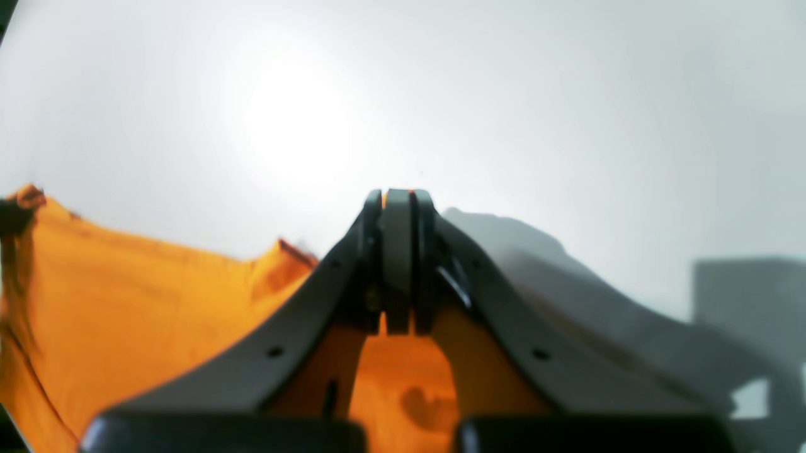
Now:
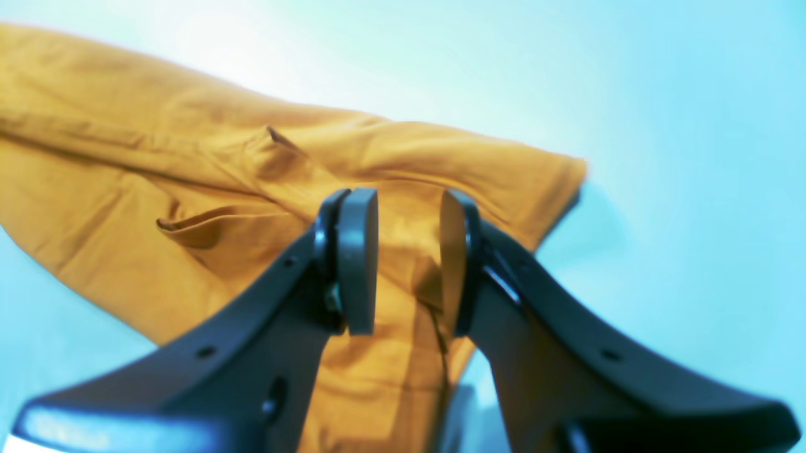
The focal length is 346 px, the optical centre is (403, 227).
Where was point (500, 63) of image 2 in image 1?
[460, 141]
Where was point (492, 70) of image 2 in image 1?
[450, 155]
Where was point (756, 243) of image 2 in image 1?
out of view
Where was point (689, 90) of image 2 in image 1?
out of view
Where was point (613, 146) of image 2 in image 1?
[664, 251]
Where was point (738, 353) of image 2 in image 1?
out of view
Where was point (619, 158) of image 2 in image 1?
[680, 271]
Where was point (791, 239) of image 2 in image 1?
out of view
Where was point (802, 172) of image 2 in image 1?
out of view
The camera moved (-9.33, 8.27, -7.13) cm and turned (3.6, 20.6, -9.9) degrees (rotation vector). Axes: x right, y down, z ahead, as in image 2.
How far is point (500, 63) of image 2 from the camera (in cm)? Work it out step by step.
Same point in image 1: (460, 141)
Lens distortion: small
Without the rotation = (460, 141) rotated by (-3.6, -20.6, 9.9) degrees = (347, 164)
Disparity in x = 347 - 500 = -153 px
Pixels from centre = 347 - 403 = -56 px
Depth = (focal length * move right - pixels from centre * move ahead) / disparity = (346 * (-9.33) - (-56) * (-7.13)) / (-153) = (-3228.18 - 399.28) / (-153) = -3627.46 / (-153) = 23.7 cm
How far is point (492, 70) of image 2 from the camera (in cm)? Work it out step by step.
Same point in image 1: (450, 155)
Lens distortion: small
Without the rotation = (450, 155) rotated by (-3.6, -20.6, 9.9) degrees = (335, 175)
Disparity in x = 335 - 492 = -157 px
Pixels from centre = 335 - 403 = -68 px
Depth = (focal length * move right - pixels from centre * move ahead) / disparity = (346 * (-9.33) - (-68) * (-7.13)) / (-157) = (-3228.18 - 484.84) / (-157) = -3713.02 / (-157) = 23.6 cm
